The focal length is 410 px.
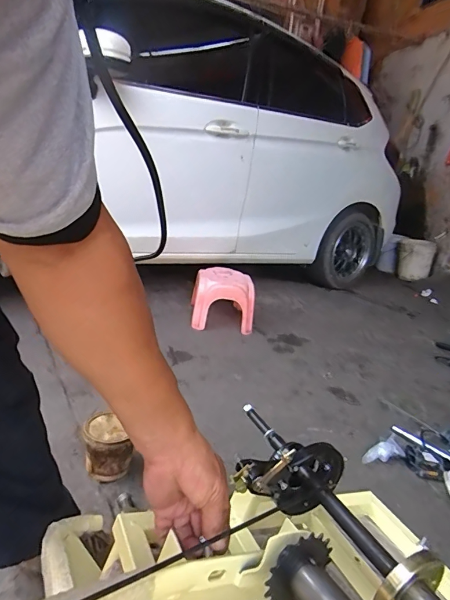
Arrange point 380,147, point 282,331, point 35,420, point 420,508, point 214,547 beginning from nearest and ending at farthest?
point 214,547 < point 35,420 < point 420,508 < point 282,331 < point 380,147

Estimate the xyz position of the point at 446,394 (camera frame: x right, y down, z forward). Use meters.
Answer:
(0.902, 0.387, 1.677)

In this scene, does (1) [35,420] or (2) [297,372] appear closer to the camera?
(1) [35,420]

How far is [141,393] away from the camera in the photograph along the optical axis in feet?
1.156

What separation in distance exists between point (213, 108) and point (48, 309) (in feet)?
5.980

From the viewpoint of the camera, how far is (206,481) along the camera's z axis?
1.258 feet

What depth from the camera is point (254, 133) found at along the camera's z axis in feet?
6.320

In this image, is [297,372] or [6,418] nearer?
[6,418]

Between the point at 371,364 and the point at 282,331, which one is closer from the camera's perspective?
the point at 371,364

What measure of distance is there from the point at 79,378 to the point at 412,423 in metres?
1.081

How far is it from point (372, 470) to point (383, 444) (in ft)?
0.284

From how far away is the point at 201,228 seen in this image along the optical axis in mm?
2065

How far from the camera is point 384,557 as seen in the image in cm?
44.2

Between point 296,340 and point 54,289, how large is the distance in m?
1.686

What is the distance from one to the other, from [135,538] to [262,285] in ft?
6.894

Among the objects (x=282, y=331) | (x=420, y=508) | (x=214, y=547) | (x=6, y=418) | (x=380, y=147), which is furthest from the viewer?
(x=380, y=147)

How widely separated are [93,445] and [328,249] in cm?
203.0

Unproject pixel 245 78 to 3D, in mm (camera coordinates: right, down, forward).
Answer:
(100, -1072, 1991)

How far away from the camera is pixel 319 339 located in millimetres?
2008

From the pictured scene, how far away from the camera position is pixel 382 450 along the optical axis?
1.168 m

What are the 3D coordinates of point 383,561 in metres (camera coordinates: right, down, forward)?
(0.169, 0.279, 0.438)

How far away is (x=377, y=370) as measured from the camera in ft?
5.533

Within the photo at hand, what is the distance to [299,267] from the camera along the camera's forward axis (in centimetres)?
256.2
